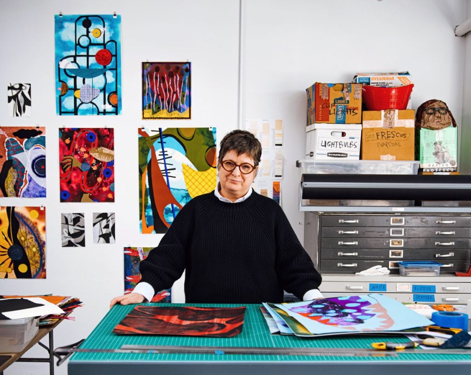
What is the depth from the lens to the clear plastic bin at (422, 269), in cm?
265.4
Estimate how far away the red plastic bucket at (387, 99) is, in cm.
274.2
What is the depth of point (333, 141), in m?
2.725
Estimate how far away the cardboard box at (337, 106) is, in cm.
270.7
